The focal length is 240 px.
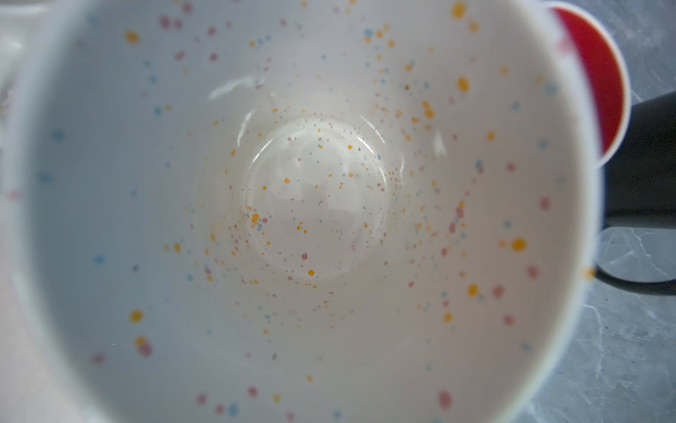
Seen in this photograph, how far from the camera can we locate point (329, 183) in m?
0.125

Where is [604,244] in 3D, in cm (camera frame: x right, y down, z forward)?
(26.0, 3.6, 22.5)

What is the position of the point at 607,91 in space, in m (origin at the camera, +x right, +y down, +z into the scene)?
(0.151, -0.057, 0.129)

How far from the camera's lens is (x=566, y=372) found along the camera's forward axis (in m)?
0.213

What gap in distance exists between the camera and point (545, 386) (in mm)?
209

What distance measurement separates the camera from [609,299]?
0.731 feet

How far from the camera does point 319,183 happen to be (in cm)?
12.5

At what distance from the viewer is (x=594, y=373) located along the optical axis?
0.713 ft

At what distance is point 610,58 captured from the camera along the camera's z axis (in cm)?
12.6

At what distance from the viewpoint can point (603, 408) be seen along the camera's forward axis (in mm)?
217

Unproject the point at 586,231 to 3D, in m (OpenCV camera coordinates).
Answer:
(0.051, 0.005, 0.047)

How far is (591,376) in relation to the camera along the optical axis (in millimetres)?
217

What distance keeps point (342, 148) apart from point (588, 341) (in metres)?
0.288
